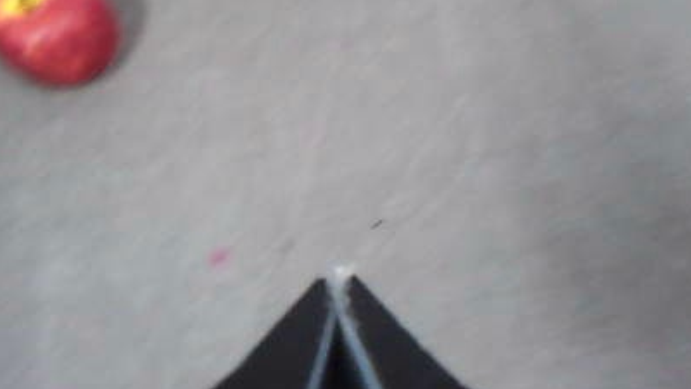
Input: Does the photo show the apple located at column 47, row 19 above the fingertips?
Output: Yes.
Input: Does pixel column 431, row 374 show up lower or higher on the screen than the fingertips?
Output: Lower.
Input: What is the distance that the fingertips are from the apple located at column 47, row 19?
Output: About 36.2 centimeters.
